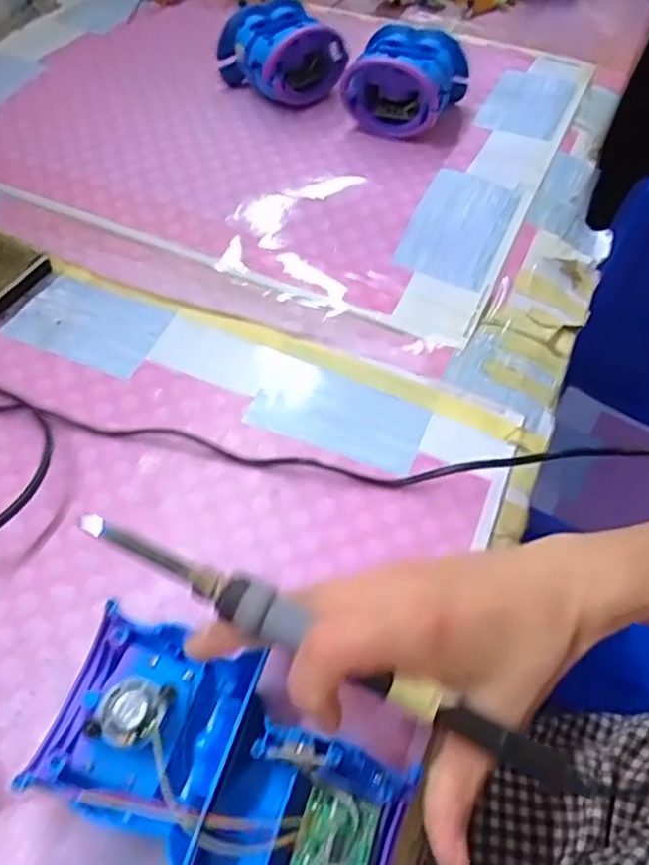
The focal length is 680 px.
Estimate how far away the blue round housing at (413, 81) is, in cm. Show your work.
Edges: (341, 84), (468, 84)
Physical span ≈ 10.8 cm
Span in the image = 468 - 341 = 127 px
Depth = focal length × physical span / span in the image = 680 × 10.8 / 127 = 57.8 cm
